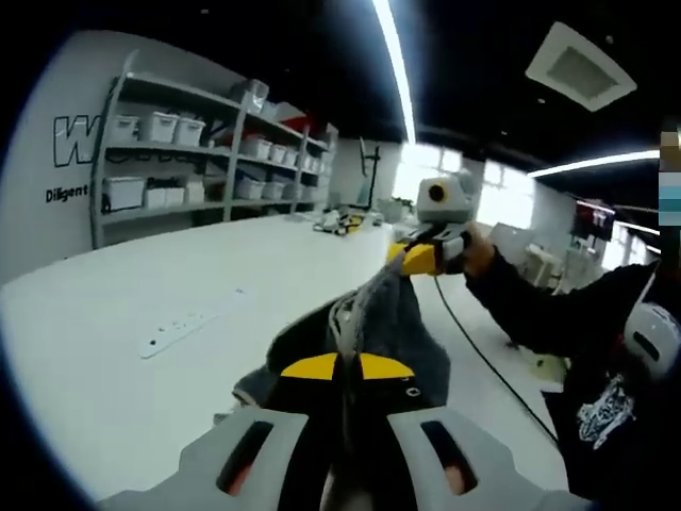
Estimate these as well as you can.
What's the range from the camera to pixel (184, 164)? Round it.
205cm

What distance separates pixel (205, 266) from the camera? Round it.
51cm

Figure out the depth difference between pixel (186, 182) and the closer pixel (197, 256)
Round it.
136cm

